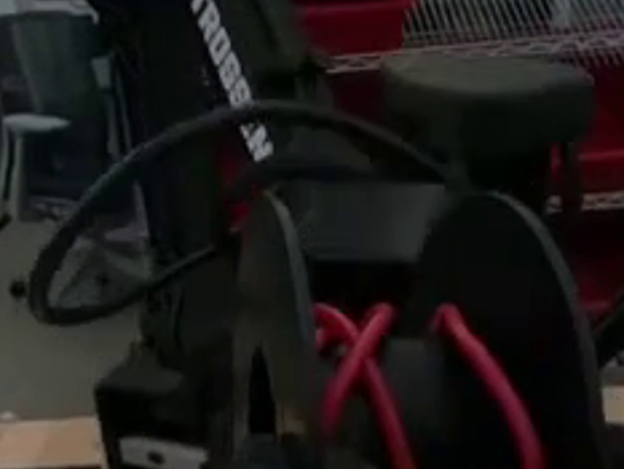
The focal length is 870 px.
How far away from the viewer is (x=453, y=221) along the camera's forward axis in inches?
6.29

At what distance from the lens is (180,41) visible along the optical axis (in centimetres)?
46.6

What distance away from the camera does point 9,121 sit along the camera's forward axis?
9.627ft

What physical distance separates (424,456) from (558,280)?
34 millimetres

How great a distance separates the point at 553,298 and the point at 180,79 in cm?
36.8

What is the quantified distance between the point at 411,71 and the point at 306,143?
2.69 inches

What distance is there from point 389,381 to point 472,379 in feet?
0.04

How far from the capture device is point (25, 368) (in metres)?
2.64

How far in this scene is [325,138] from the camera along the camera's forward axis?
1.222 ft

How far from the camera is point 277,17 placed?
41.4 cm

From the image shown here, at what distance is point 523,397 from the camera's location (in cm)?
13.5

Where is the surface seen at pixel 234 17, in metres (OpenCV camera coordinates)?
(-0.036, -0.098, 0.406)

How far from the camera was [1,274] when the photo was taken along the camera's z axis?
3.54 meters

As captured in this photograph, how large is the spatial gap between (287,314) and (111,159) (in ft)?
10.22

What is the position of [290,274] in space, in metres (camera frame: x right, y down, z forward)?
(-0.003, 0.006, 0.117)

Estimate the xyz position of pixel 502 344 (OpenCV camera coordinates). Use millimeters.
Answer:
(30, 18, 142)

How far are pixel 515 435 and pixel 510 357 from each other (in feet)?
0.05

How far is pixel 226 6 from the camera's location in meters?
0.41

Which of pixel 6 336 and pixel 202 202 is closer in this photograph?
pixel 202 202
